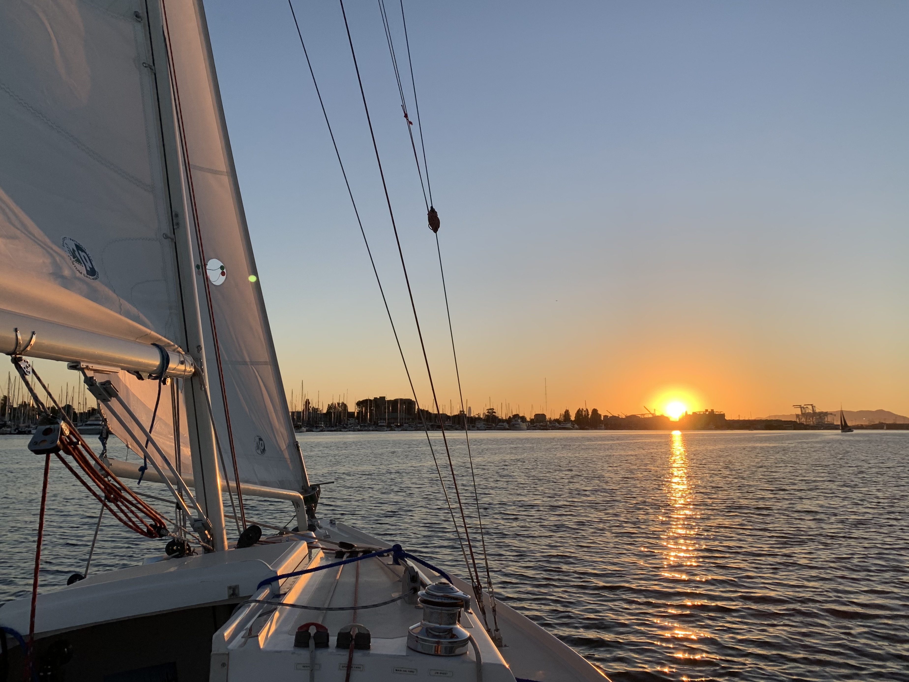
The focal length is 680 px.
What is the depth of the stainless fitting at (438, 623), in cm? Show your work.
Edge pixels: (439, 582), (439, 655)
Physical span ≈ 14.8 cm
Apparent span = 655 - 582 = 73 px
Distance = focal length · physical span / apparent span = 680 · 14.8 / 73 = 137.9 cm
